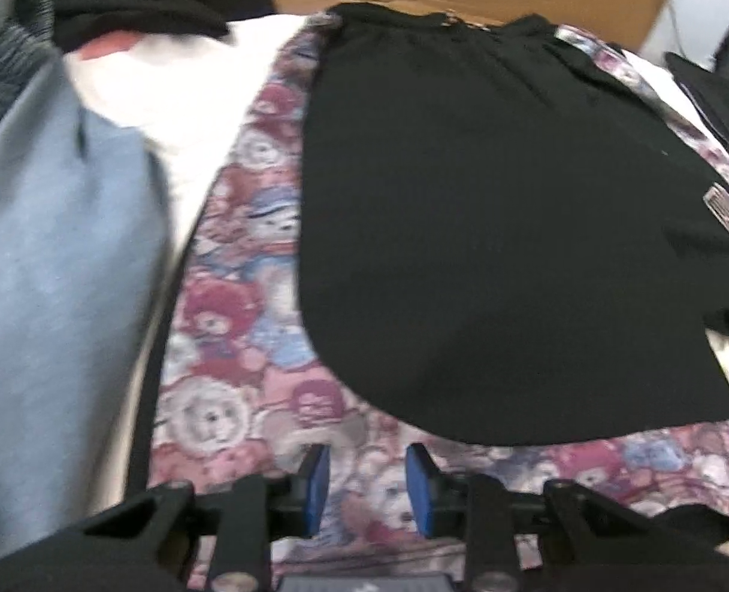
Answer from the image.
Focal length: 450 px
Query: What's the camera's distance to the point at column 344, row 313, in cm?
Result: Roughly 21.9 centimeters.
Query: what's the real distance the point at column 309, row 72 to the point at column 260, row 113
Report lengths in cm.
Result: Looks like 7.9 centimeters.
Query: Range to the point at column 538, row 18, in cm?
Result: I'd say 45.9 centimeters.
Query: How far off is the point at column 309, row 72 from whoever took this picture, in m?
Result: Depth: 0.338 meters.
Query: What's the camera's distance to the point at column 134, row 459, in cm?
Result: Around 16.9 centimeters.
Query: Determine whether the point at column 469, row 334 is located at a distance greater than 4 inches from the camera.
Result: yep
